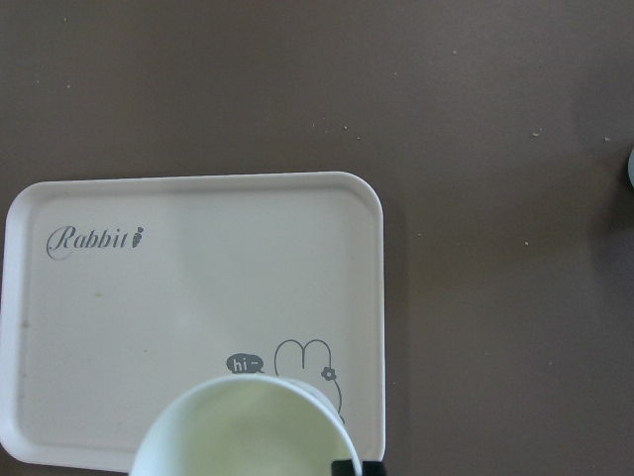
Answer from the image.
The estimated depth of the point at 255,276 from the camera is 346 millimeters.
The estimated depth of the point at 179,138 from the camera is 368 millimeters.
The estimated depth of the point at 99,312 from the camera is 366 millimeters.
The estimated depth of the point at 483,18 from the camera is 334 millimeters.
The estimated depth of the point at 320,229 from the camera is 340 millimeters.
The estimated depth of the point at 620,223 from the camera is 306 millimeters.
